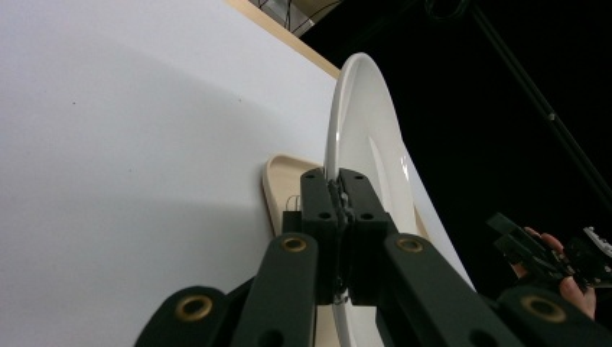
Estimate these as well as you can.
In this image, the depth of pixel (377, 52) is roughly 1534 mm.
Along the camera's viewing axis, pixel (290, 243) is 73 mm out.
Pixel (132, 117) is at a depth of 207 mm.
